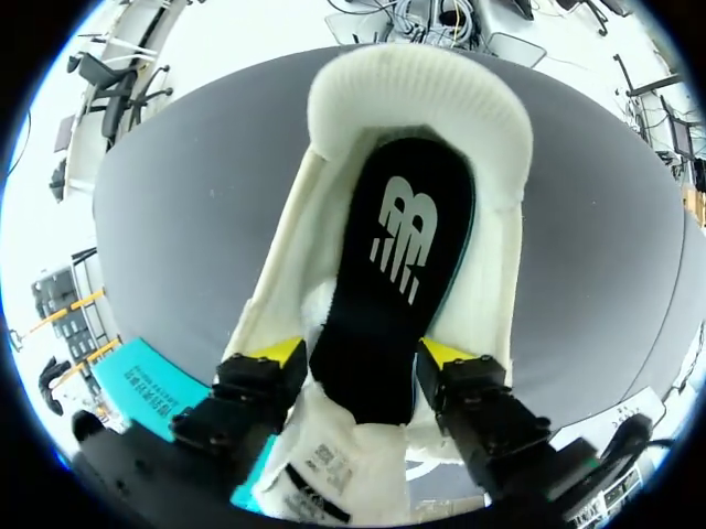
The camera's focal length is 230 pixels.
how about point <227, 272>, is it farther than 10 cm from the camera
Answer yes or no. -> yes
What is the depth value of point <236, 400>? -> 6.1 cm
I want to know how far point <220, 143> is from the camera. -> 16.3 cm
